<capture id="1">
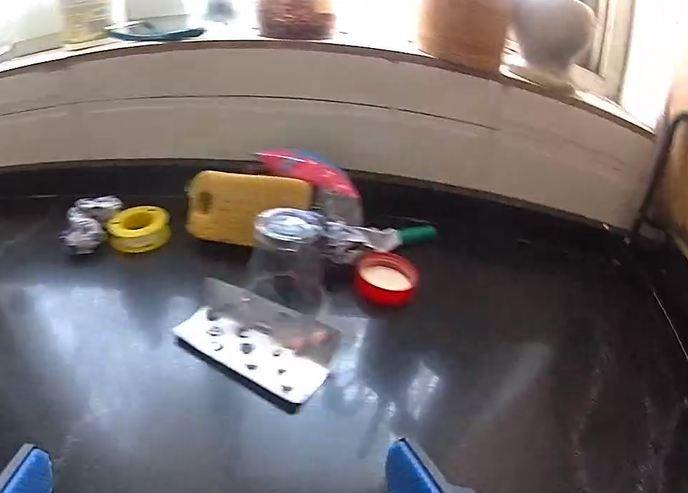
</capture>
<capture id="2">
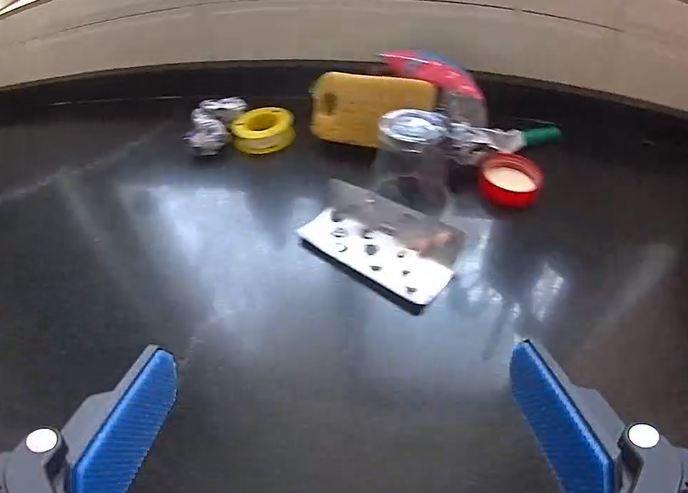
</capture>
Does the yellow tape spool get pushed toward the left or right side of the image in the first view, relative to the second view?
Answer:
left
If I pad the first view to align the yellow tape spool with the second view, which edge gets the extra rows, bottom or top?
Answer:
bottom
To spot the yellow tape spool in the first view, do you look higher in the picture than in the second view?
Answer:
no
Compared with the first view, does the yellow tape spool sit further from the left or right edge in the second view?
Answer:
left
